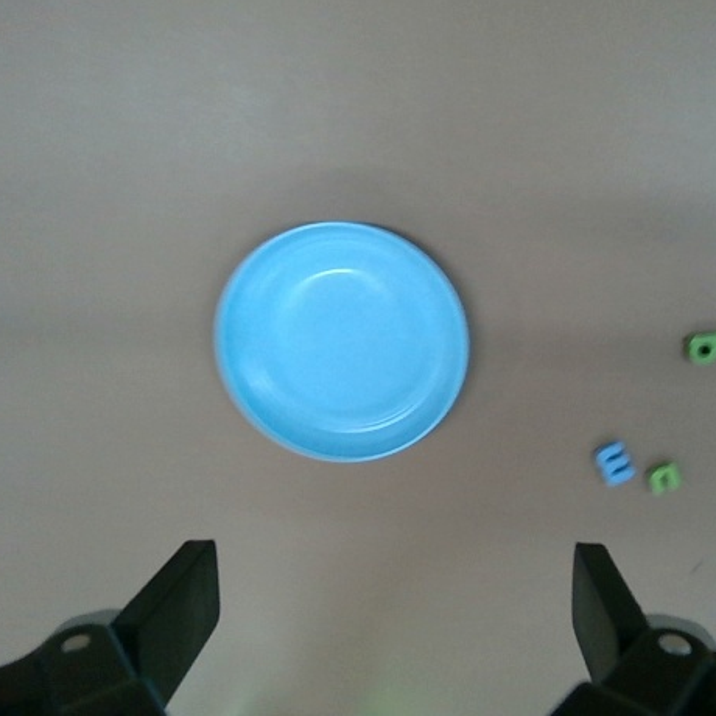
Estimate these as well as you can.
Q: Determine how far the end effector tips are from the blue plate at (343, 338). Tell me briefly.
A: 0.348 m from the fingertips.
